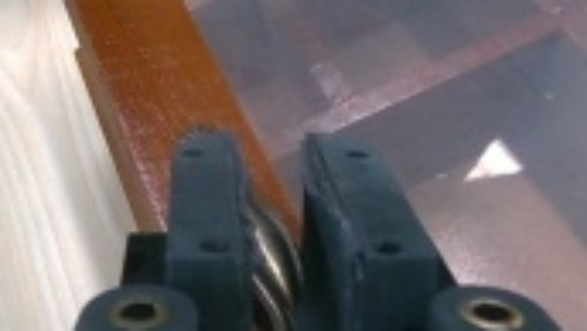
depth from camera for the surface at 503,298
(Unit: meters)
0.076 meters
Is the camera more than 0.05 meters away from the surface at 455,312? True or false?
true
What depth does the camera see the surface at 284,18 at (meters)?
0.201 meters
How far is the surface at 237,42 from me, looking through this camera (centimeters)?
19.3 centimeters
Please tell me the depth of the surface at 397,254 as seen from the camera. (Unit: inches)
3.1 inches
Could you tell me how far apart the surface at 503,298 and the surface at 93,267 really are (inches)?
7.7 inches
